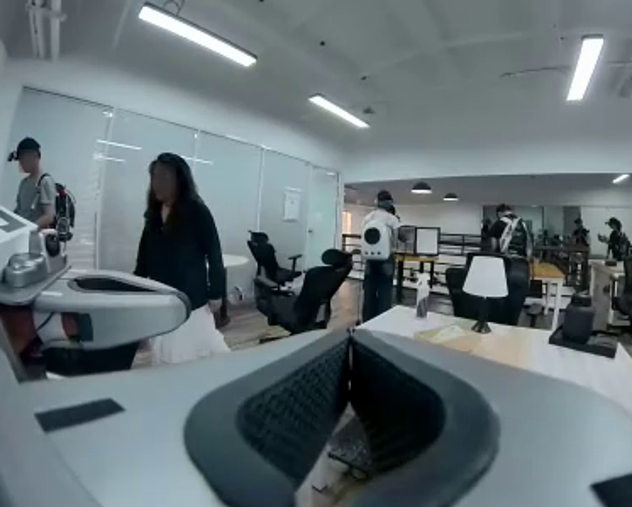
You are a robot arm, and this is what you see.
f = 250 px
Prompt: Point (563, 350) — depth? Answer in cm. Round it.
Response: 78 cm.

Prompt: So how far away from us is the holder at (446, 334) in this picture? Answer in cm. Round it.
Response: 90 cm.

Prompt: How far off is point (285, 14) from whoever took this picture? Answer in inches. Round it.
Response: 91 in.

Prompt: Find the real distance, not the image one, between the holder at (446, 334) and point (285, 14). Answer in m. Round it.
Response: 3.60 m.

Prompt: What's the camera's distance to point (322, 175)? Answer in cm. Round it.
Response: 498 cm.

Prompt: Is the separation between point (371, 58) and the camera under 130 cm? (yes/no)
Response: No.

